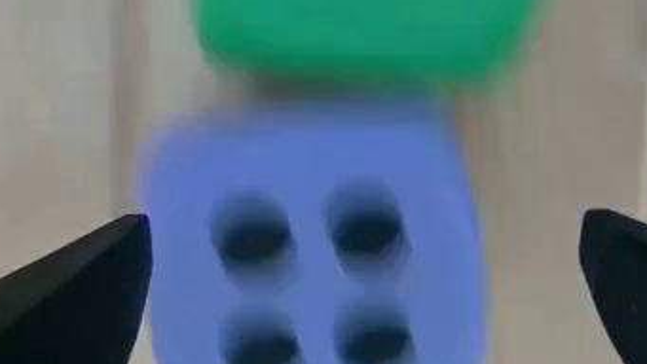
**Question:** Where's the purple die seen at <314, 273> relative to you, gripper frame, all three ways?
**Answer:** Left 0.9 centimeters, down 1.7 centimeters, forward 1.3 centimeters.

